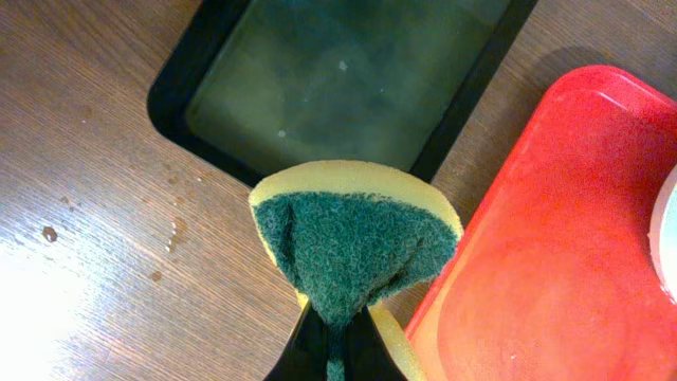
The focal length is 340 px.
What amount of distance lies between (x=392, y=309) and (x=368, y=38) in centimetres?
21.2

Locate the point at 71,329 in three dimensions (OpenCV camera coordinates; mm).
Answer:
(-205, 106, 260)

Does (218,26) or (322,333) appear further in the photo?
(218,26)

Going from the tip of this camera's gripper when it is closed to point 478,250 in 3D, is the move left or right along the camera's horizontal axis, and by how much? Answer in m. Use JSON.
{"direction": "right", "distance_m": 0.111}

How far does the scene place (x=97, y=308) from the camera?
260 mm

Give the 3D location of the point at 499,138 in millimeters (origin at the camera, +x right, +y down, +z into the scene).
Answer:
(127, -42, 271)

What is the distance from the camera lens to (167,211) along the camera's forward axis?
0.858 feet

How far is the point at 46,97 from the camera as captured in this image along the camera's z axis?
25.7 cm

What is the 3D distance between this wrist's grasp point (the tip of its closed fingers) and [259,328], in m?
0.20

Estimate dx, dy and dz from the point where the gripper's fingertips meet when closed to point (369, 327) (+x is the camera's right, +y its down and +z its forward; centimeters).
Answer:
(0.7, -0.5, -2.2)

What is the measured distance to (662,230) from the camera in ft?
0.85

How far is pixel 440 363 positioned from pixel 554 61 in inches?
10.13

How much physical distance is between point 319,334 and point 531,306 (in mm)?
264

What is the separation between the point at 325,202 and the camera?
0.07 m

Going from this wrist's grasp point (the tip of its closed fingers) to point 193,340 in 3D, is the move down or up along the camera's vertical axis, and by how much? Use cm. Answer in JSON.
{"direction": "down", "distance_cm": 8.2}

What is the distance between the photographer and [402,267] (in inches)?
3.19

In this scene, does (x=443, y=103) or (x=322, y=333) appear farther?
(x=443, y=103)

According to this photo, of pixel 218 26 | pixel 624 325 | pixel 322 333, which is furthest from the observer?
pixel 624 325

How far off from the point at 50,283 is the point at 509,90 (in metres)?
0.39

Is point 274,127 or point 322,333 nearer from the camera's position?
point 322,333

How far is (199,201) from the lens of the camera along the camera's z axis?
0.26 meters

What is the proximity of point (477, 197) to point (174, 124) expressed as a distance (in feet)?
0.78

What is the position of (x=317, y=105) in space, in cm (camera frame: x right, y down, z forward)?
(-1.6, -6.6, 26.5)

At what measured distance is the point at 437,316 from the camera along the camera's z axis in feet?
0.89

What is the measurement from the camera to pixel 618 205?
27.4 centimetres

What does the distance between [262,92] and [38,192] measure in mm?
186

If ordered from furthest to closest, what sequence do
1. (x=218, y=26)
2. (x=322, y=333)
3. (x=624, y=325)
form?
(x=624, y=325) → (x=218, y=26) → (x=322, y=333)
